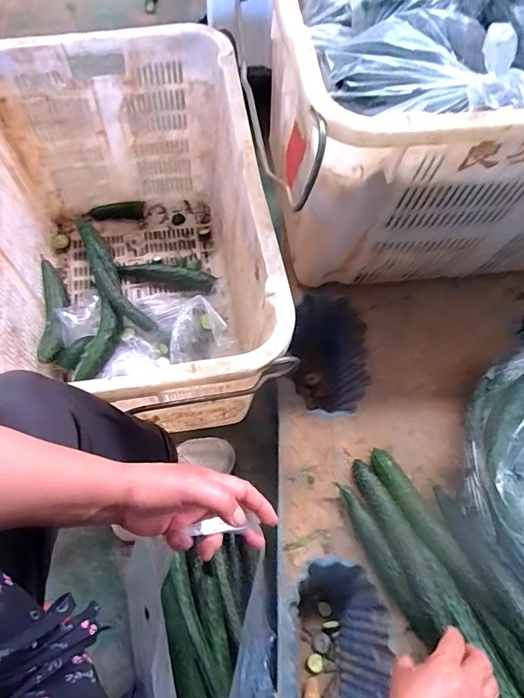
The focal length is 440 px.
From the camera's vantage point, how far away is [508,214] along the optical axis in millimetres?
693

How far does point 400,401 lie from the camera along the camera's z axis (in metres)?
0.758

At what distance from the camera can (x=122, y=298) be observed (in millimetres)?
896

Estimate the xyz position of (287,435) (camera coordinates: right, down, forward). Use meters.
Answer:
(0.037, 0.143, 0.696)

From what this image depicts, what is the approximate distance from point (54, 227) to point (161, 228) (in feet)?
0.844

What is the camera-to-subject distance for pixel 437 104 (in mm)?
581

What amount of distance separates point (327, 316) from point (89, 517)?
60.6cm

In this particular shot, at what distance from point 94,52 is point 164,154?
236 mm

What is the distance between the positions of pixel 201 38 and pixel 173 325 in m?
0.507

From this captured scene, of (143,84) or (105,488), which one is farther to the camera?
(143,84)

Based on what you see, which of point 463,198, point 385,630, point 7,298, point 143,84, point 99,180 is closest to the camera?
point 385,630

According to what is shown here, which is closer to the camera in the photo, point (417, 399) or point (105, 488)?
point (105, 488)

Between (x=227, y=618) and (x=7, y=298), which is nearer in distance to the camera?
(x=227, y=618)

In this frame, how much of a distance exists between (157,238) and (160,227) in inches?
1.47

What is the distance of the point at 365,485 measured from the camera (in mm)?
652

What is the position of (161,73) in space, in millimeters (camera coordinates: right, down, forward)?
(-196, -512, 866)

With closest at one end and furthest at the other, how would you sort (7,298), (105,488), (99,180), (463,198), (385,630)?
(105,488) → (385,630) → (463,198) → (7,298) → (99,180)

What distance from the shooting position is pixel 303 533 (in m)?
0.638

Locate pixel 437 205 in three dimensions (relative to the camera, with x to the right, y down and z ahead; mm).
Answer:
(238, -193, 656)

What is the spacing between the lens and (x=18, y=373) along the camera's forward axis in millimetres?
395

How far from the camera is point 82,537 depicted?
0.710m

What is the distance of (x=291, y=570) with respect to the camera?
1.965 feet

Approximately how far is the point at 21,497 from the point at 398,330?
0.688 metres
